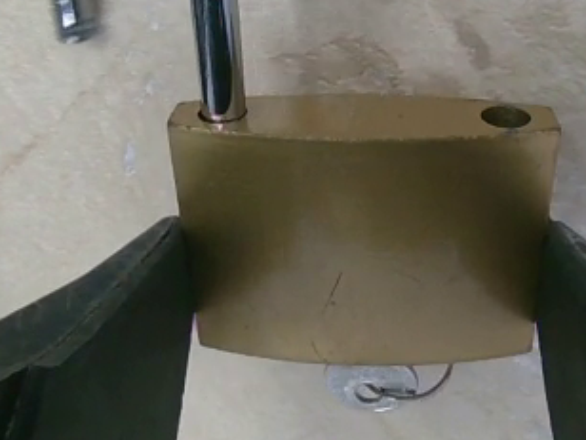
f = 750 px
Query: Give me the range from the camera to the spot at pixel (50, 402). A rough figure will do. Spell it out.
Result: Three inches.
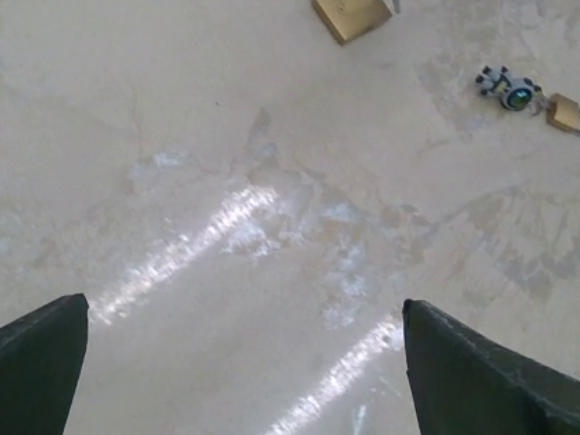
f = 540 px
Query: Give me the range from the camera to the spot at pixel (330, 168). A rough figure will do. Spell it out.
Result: Seventeen inches.
